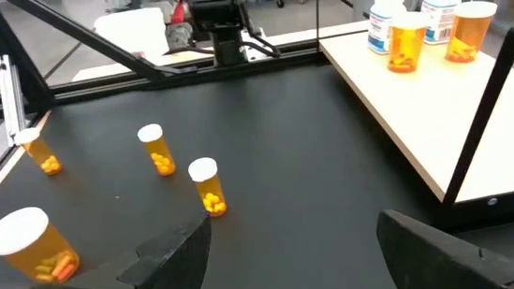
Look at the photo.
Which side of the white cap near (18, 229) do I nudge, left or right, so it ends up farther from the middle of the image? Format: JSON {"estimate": "right"}
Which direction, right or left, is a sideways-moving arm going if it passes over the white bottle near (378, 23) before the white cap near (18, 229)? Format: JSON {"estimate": "left"}
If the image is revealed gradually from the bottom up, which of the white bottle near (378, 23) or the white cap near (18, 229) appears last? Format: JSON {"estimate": "the white bottle"}
